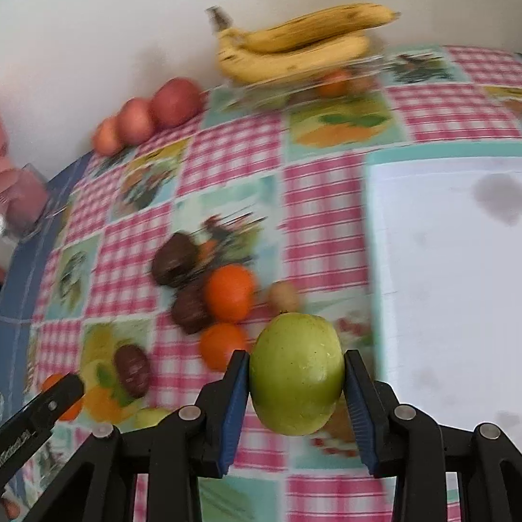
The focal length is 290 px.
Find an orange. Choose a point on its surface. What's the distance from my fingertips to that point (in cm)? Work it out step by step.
Where the fingertips would meet: at (295, 363), depth ≈ 12.9 cm
Orange: at (229, 288), depth ≈ 18.6 cm
Forward = object depth - fingertip depth = 18.6 - 12.9 = 5.7 cm
Right of the fingertips ≈ -4.2 cm
Down from the fingertips ≈ -3.3 cm
Distance = √(forward² + right² + down²) = √(5.7² + (-4.2)² + (-3.3)²) = 7.8 cm
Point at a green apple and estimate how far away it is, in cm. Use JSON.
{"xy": [295, 359], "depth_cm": 9.9}
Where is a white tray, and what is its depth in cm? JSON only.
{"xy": [520, 268], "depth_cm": 15.7}
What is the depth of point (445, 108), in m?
0.227
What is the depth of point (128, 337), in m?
0.238
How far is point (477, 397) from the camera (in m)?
0.141
